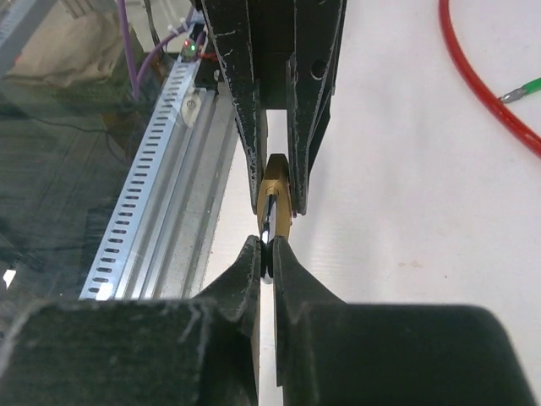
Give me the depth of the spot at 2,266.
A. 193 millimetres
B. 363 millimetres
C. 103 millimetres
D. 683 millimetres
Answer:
B.
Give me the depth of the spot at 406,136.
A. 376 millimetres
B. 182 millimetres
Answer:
A.
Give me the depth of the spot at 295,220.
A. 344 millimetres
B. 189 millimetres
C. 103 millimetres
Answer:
A.
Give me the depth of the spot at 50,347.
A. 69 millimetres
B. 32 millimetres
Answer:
B.
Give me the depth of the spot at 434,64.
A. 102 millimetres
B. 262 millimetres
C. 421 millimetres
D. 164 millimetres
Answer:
C.
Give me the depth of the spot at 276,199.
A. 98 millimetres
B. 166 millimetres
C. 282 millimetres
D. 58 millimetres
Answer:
B.
